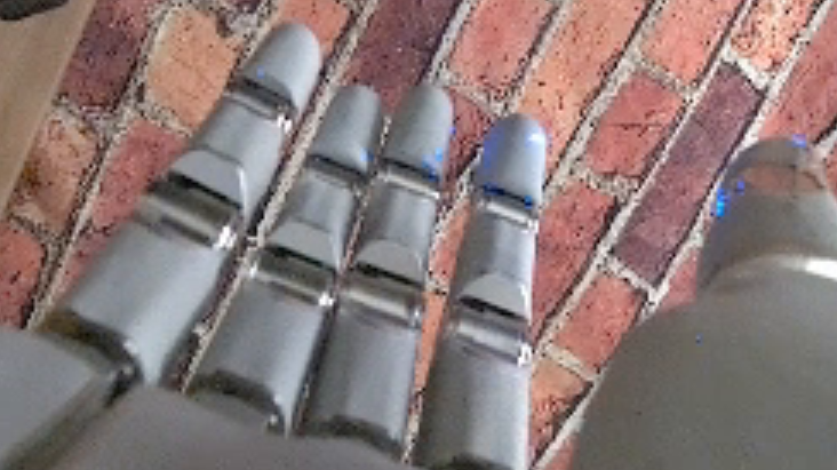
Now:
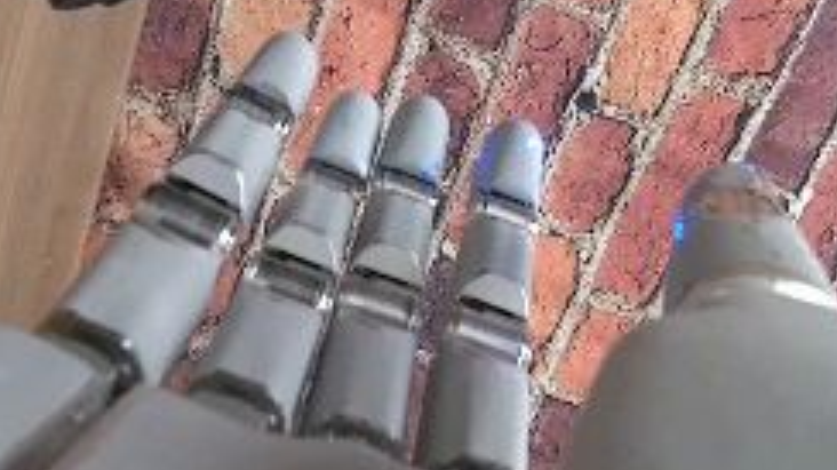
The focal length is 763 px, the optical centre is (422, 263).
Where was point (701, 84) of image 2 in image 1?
[578, 176]
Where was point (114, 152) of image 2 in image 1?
[33, 155]
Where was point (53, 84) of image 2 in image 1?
out of view
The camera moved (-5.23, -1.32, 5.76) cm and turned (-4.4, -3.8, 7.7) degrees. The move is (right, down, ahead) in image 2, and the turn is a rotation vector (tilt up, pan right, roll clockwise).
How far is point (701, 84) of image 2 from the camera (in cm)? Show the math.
In image 1: (578, 176)
Lens distortion: small, but non-square pixels can throw off triangulation
Estimated depth ≈ 59.7 cm
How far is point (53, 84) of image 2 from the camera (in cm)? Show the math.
In image 1: out of view, so can't triangulate
Estimated depth ≈ 40.9 cm
